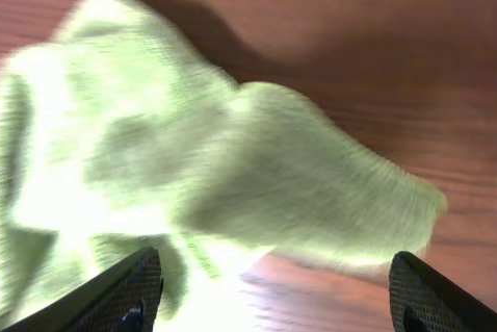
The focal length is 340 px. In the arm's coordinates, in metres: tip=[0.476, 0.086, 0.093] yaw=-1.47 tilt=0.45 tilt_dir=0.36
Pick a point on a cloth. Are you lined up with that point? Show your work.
Cloth: at (87, 150)
Going straight down, the gripper lands at: (295, 213)
Error right in the image: about -0.118 m
Error up in the image: about 0.036 m
Image right, in the arm's axes = (cos(yaw), sin(yaw)) = (cos(-1.47), sin(-1.47)) = (0.101, -0.995)
Image up, in the arm's axes = (-sin(yaw), cos(yaw)) = (0.995, 0.101)
Move = error right * image right + error up * image up = -0.118 * (0.101, -0.995) + 0.036 * (0.995, 0.101) = (0.024, 0.121) m
New position = tip + move = (0.476, 0.086) + (0.024, 0.121) = (0.500, 0.207) m
Length of the move = sqrt(0.024^2 + 0.121^2) = 0.123 m
Lined up (within 0.02 m)? 0.123 >= 0.02, so no
